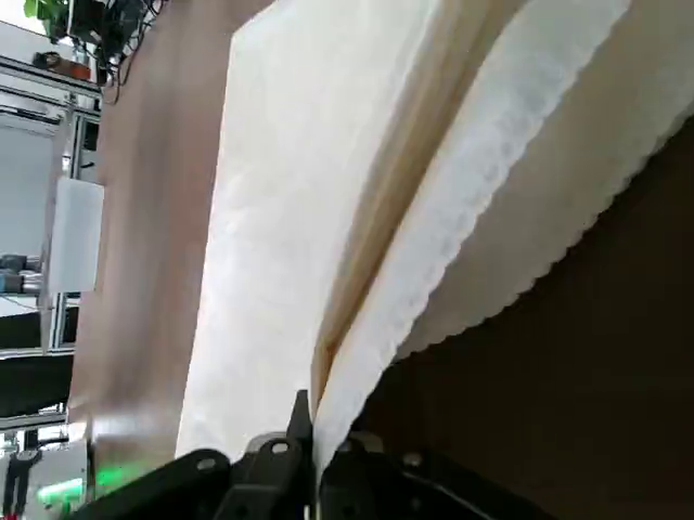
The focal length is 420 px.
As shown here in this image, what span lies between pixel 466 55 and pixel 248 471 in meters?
0.12

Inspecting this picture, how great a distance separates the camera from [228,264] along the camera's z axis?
341mm

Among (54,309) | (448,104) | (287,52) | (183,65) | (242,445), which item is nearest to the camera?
(448,104)

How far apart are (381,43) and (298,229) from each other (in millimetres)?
124

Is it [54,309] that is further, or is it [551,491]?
[54,309]

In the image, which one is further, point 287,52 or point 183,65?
point 183,65

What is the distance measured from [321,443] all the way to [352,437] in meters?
0.01

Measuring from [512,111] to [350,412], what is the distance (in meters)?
0.09

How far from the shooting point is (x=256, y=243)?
12.54 inches

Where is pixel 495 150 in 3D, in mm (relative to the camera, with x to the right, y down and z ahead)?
(35, -27, 99)

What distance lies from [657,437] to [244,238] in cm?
27.9

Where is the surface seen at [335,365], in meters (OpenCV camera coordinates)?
(-0.004, 0.033, 0.133)

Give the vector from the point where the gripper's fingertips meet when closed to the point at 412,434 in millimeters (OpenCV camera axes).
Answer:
(37, 23, 31)

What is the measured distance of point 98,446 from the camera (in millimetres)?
903

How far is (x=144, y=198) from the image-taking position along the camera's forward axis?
0.72 meters

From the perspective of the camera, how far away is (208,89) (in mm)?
486

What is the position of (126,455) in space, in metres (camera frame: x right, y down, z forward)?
(-0.359, 0.314, 0.673)

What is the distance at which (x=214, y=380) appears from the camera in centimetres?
33.5

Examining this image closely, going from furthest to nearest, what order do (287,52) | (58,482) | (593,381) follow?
(58,482) > (287,52) > (593,381)

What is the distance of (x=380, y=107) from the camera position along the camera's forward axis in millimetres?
237

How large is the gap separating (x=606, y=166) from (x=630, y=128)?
0.040 feet

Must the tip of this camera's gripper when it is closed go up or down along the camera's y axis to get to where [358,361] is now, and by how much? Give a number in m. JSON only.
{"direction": "up", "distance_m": 0.025}

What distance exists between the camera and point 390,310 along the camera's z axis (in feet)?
0.41

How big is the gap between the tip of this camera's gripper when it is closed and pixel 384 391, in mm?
56

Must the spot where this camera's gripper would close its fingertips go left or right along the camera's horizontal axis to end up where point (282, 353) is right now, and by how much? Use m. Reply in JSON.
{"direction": "left", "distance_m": 0.036}

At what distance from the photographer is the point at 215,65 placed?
475mm

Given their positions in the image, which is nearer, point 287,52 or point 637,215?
point 637,215
